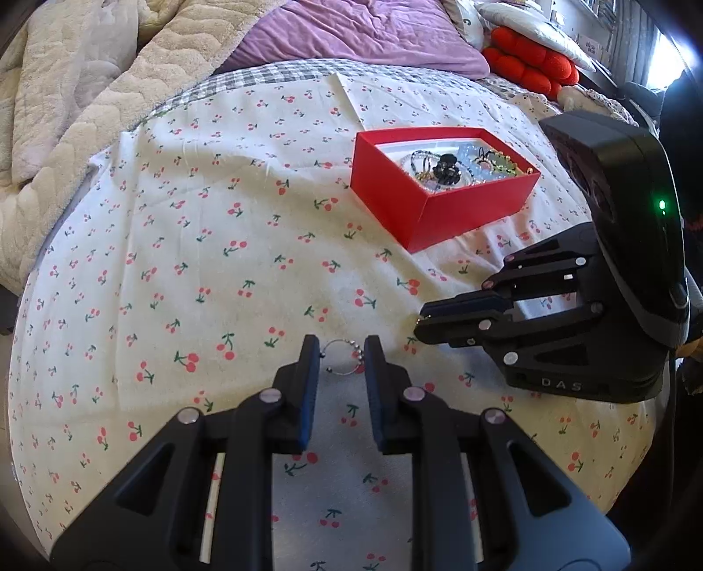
Question: Is the cherry-print sheet at [219, 245] less than 0.34 m from the camera? Return a boolean.
Answer: True

Question: I need the actual distance from the red box at [444, 193] to the cherry-print sheet at [219, 245], not the on-screen one.
Answer: 0.164 m.

Question: Which object, pixel [538, 142] or the red box at [444, 193], has more distance to the camera?
Answer: Pixel [538, 142].

Question: Pixel [523, 84] — depth?
Answer: 0.599 m.

Question: How far back from the lens is pixel [262, 378]?
Answer: 0.141 m.

